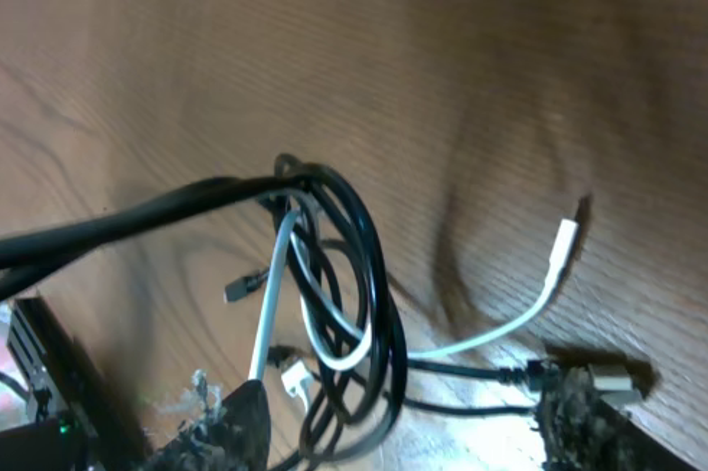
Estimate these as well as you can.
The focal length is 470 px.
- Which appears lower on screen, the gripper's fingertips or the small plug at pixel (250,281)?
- The gripper's fingertips.
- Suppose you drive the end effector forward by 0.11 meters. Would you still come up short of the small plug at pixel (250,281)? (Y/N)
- Y.
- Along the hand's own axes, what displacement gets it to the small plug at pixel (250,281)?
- 86 millimeters to the left, then 58 millimeters down, then 176 millimeters forward.
